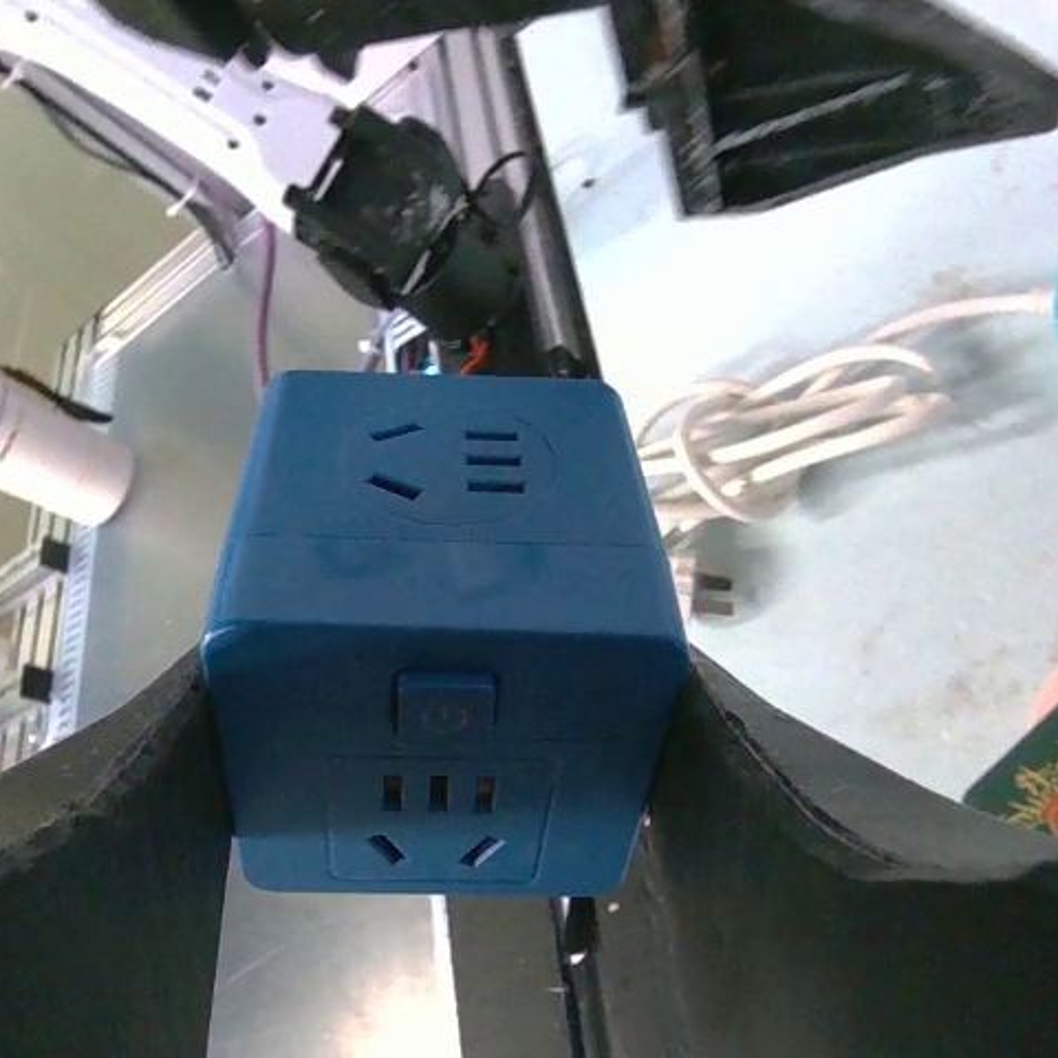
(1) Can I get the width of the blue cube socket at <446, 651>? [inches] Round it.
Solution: approx. 2 in
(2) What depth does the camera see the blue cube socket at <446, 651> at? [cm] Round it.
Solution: approx. 11 cm
